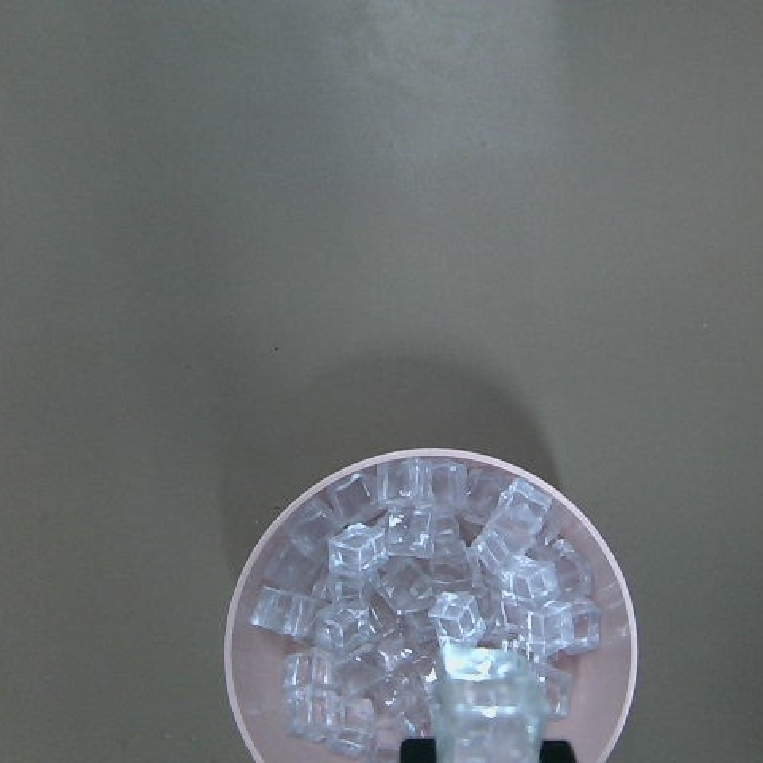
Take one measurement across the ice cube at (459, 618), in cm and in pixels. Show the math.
Actual size ~ 2.7 cm
Endpoints: (429, 618), (480, 618)
Apparent size = 480 - 429 = 51 px
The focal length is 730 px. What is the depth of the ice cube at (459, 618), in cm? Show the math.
Distance = focal length * actual size / apparent size = 730 * 2.7 / 51 = 38.6 cm
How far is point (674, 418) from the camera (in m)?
0.443
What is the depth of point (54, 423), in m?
0.437
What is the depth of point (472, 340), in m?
0.439
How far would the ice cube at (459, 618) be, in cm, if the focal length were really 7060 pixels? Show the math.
Distance = focal length * actual size / apparent size = 7060 * 2.7 / 51 = 373.8 cm
